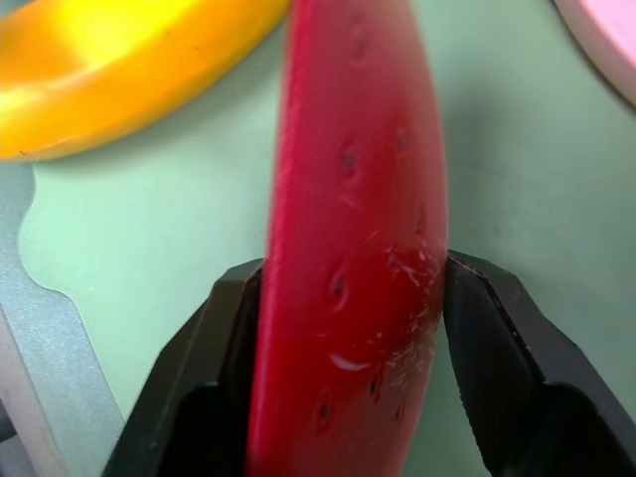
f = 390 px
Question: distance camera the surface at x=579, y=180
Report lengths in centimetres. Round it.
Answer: 11 centimeters.

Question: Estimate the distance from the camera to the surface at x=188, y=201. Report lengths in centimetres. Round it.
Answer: 12 centimeters.

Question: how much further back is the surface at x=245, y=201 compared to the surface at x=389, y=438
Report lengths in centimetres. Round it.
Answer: 4 centimeters.

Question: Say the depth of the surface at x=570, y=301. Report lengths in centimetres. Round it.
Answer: 10 centimeters.

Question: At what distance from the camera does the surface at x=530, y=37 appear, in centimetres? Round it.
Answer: 11 centimeters.

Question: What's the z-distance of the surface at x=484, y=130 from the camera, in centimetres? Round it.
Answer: 11 centimeters.

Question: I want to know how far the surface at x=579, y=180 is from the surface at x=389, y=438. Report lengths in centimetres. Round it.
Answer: 9 centimeters.

